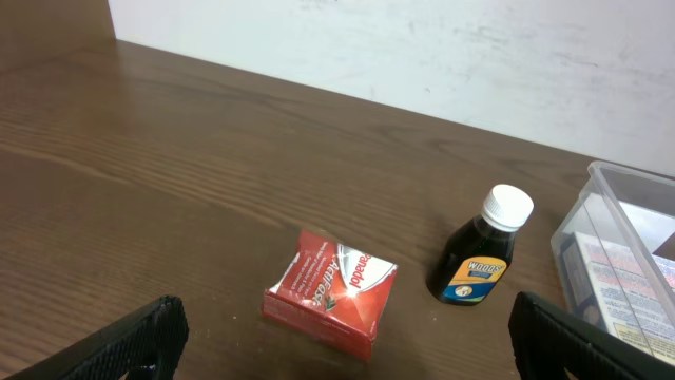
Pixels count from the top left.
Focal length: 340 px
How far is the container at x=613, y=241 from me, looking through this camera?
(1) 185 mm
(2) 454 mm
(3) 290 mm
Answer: (3) 290 mm
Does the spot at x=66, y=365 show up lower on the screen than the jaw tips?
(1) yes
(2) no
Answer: (1) yes
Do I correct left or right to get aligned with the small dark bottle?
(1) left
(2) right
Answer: (2) right
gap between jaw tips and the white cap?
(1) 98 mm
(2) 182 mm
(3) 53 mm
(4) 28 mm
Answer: (2) 182 mm
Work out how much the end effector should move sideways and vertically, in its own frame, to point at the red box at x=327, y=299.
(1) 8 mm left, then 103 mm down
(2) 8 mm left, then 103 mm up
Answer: (1) 8 mm left, then 103 mm down
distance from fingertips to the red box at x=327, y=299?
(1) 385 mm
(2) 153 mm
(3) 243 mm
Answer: (2) 153 mm
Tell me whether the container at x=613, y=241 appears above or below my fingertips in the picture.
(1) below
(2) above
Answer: (2) above
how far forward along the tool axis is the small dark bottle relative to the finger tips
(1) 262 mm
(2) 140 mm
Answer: (2) 140 mm
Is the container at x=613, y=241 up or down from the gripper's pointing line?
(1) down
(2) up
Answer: (1) down
